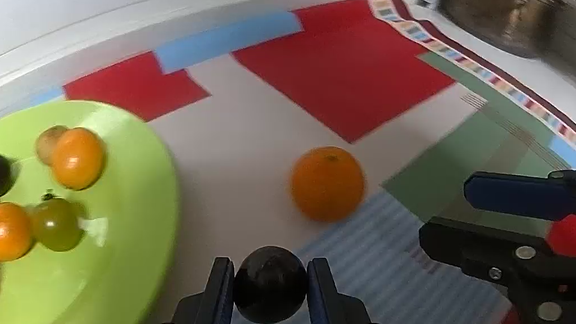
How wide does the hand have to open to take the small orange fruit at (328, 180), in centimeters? 3.9
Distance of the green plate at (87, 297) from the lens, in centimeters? 14.1
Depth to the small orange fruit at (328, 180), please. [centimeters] 17.1
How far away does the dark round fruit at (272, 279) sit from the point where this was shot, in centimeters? 11.0
